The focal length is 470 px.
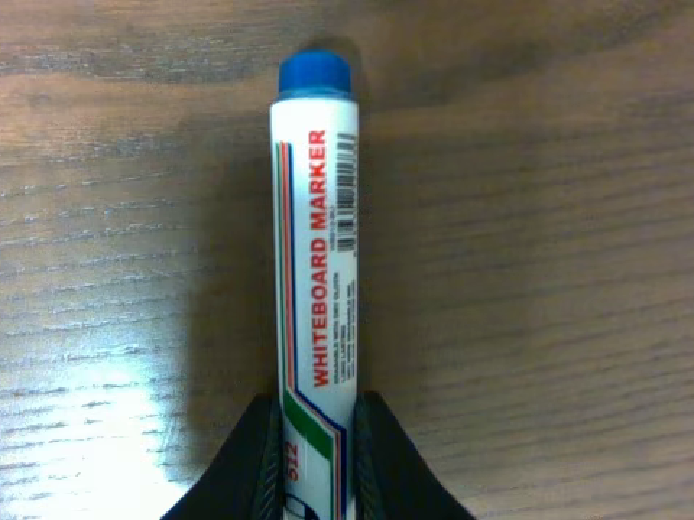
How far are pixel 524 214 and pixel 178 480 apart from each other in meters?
0.09

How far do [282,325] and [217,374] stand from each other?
2.4 cm

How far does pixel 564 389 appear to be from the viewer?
0.354 ft

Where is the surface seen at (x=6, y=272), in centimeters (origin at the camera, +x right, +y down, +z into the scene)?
(-6.8, 0.2, 9.0)

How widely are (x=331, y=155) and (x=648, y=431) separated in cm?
9.8

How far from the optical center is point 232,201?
94 millimetres

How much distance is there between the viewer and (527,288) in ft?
0.34

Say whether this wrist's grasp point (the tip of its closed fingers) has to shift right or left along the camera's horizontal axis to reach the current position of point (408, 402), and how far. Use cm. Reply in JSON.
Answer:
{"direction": "right", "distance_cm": 1.9}

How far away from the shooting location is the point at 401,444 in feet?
0.24

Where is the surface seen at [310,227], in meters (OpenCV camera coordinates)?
(-0.006, -0.005, 0.079)

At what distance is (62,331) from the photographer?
92 millimetres

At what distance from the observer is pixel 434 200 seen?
0.10 metres

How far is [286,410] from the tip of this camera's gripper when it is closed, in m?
0.01

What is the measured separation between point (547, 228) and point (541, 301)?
16 millimetres

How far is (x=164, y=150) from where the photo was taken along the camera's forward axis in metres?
0.09

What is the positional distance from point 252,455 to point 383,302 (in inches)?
1.71

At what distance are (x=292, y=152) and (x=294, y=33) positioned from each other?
0.03 meters

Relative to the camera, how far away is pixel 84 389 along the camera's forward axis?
0.307ft

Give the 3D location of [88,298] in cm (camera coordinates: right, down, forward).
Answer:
(-5.2, 0.8, 9.2)

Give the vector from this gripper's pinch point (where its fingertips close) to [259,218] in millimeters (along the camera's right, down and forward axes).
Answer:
(-12, -43, 0)

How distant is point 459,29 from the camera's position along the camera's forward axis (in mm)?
97

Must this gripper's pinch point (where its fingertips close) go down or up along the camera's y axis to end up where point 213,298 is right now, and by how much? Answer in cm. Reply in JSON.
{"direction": "up", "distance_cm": 2.7}
